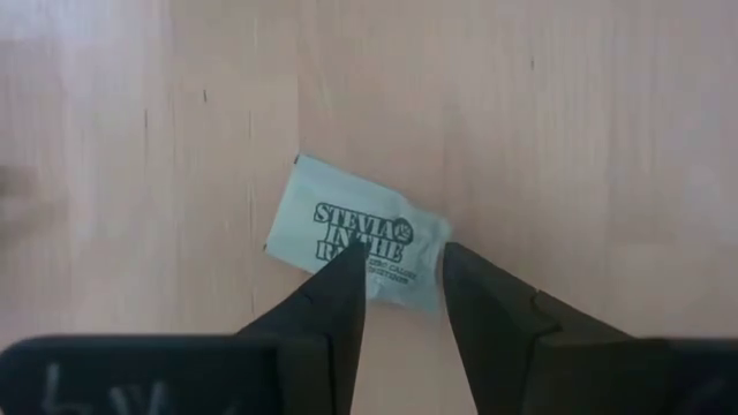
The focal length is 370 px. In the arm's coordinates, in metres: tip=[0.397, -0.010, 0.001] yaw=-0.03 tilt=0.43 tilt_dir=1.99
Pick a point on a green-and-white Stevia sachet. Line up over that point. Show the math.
Green-and-white Stevia sachet: at (339, 209)
Going straight down, the gripper lands at: (406, 268)
Gap right in the image ≈ -0.021 m
Gap up in the image ≈ 0.017 m
Image right, in the arm's axes = (cos(yaw), sin(yaw)) = (cos(-0.03), sin(-0.03)) = (1.000, -0.030)
Image up, in the arm's axes = (-sin(yaw), cos(yaw)) = (0.030, 1.000)
Move = gap right × image right + gap up × image up = -0.021 × (1.000, -0.030) + 0.017 × (0.030, 1.000) = (-0.020, 0.018) m
Goal = tip + move = (0.397, -0.010) + (-0.020, 0.018) = (0.377, 0.008) m
Length of the move = √((-0.020)² + 0.018²) = 0.027 m
Lined up already (within 0.02 m)? 0.027 ≥ 0.02, so no
